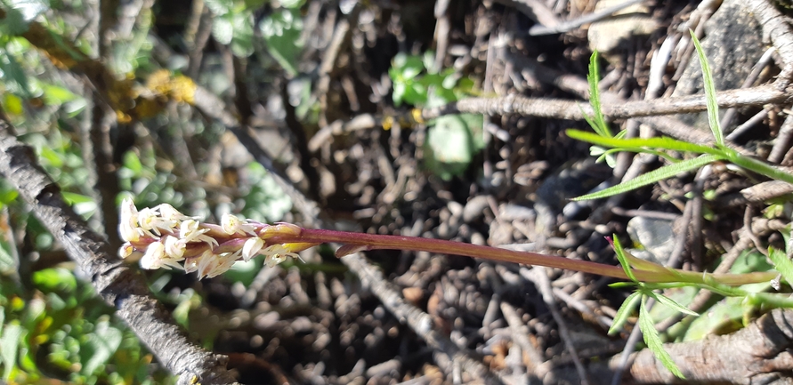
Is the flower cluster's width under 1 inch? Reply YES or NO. YES.
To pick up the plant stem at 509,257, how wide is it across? 0.1 inches.
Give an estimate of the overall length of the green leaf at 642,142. 1.1 inches.
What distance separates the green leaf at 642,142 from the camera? 4.5 inches.
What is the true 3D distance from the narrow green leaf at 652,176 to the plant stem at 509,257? 1.5 inches.
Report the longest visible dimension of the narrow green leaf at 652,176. 1.2 inches.
